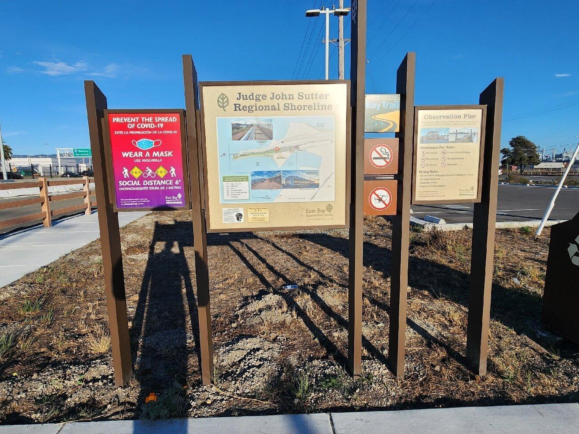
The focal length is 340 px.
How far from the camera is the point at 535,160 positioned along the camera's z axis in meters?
70.6

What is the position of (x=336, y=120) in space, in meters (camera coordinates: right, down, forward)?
(0.35, -0.72, 2.57)

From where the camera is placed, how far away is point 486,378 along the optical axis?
2.82 metres

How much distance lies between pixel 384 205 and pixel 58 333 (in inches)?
134

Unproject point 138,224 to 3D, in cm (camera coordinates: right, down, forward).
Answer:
(-449, 20, 1007)

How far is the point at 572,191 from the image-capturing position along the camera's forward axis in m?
21.2

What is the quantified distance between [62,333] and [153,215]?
903 centimetres

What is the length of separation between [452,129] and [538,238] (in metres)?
6.45

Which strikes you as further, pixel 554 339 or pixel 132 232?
pixel 132 232

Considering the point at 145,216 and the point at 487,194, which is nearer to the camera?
the point at 487,194

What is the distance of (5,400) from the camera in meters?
2.42

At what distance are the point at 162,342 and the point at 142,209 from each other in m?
1.51

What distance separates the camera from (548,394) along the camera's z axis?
2606 mm

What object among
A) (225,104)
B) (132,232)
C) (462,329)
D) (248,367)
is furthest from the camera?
(132,232)

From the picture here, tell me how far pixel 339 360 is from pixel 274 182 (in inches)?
66.7

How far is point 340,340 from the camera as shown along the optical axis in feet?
11.2

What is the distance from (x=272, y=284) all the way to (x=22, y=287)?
3364 mm

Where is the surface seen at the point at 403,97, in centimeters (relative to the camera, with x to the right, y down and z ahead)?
(85, -89, 259)

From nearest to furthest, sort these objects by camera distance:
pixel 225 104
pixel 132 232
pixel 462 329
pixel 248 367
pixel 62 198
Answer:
1. pixel 225 104
2. pixel 248 367
3. pixel 462 329
4. pixel 132 232
5. pixel 62 198

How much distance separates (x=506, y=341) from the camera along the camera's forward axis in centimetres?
337

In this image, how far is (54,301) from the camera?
4.21 m

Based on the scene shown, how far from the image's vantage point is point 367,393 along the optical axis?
8.51 ft

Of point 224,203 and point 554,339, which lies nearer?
point 224,203
